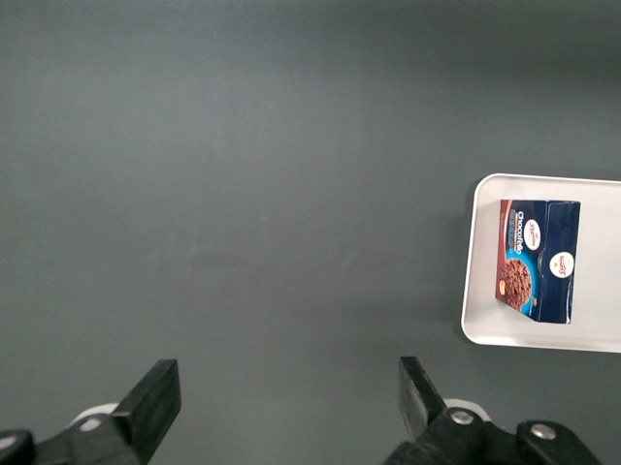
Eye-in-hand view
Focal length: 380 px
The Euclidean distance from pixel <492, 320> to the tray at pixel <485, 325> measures 0.5 inches.
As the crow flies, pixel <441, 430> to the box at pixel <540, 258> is 17.4 inches.
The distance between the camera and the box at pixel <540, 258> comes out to 18.2 inches.
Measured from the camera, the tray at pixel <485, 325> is 23.2 inches away.
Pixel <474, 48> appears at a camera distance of 21.6 inches.
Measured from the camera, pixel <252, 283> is 23.3 inches away.
